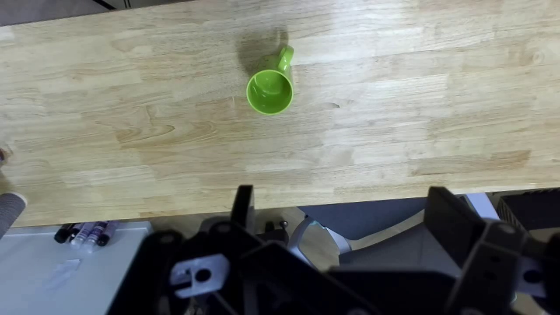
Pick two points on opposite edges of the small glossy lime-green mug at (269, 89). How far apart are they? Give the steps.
Physical size: about 11.8 cm
Edges: (269, 114), (270, 55)
Size in pixels = sqrt((270 - 269)^2 + (114 - 55)^2) = 59 px
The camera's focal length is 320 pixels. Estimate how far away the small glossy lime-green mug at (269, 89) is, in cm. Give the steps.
Distance from the camera = focal length * physical size / size in pixels = 320 * 11.8 / 59 = 64.0 cm
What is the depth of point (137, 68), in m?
0.657
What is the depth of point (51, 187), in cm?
84.1
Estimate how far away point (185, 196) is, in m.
0.848
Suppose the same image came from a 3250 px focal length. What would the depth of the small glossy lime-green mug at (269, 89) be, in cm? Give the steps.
Distance from the camera = focal length * physical size / size in pixels = 3250 * 11.8 / 59 = 650.0 cm
